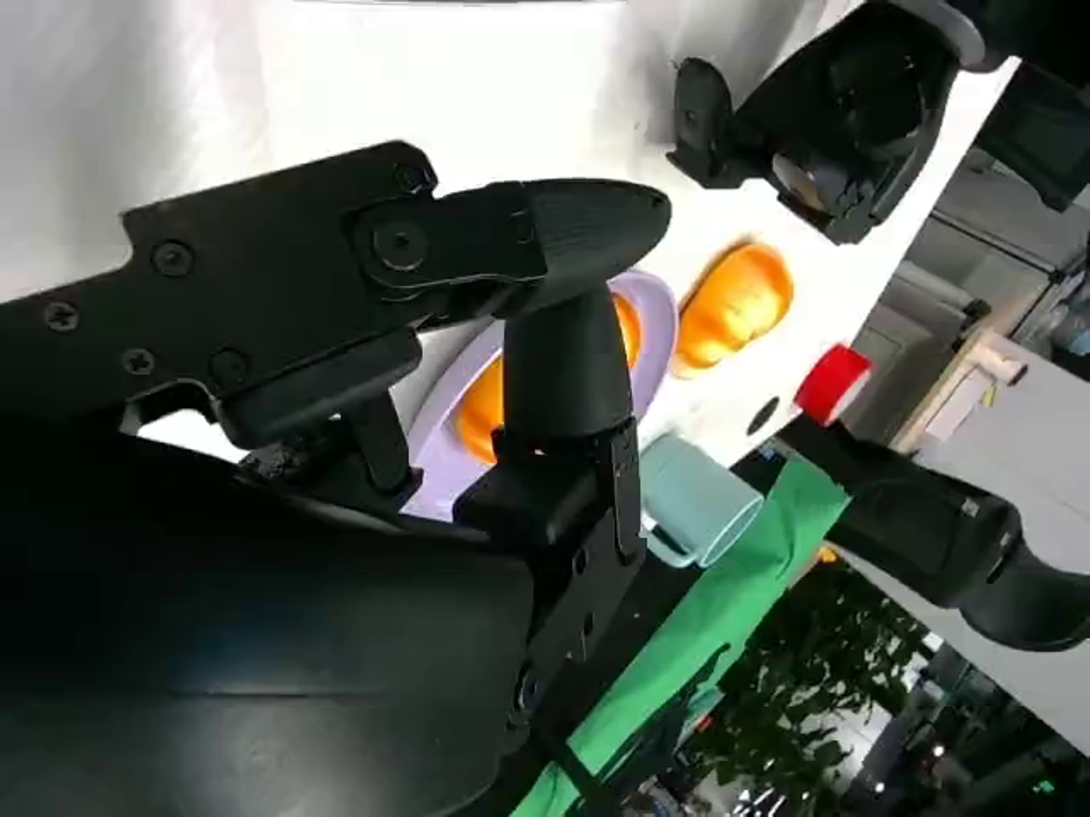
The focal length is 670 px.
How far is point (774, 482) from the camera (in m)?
1.232
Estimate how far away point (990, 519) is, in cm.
146.6
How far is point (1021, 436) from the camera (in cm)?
211.1
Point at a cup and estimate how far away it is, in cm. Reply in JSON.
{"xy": [699, 502], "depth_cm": 55.1}
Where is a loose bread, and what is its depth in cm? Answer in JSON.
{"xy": [734, 307], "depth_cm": 43.0}
